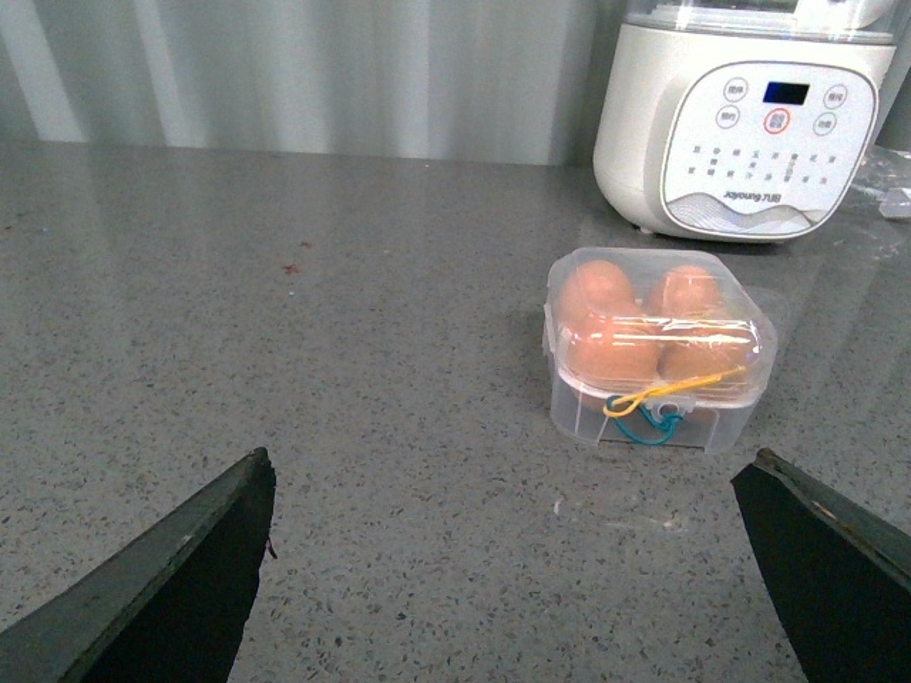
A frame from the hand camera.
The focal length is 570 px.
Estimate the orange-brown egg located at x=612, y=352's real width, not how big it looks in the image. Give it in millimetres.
39 mm
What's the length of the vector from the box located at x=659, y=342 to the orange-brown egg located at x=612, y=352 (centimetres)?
2.1 cm
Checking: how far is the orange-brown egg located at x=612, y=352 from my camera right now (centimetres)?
24.9 cm
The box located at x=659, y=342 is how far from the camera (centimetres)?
24.9 cm
